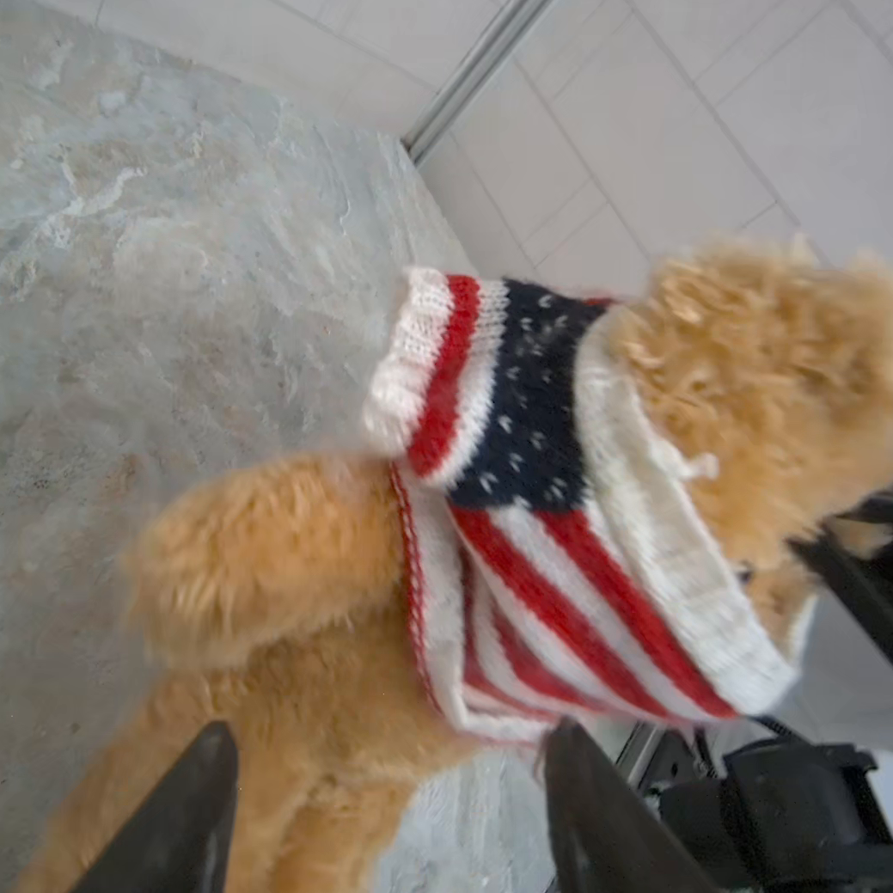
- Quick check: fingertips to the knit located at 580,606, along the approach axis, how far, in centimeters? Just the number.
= 2.5
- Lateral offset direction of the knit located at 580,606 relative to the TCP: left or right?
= right
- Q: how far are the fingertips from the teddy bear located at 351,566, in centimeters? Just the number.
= 4.1
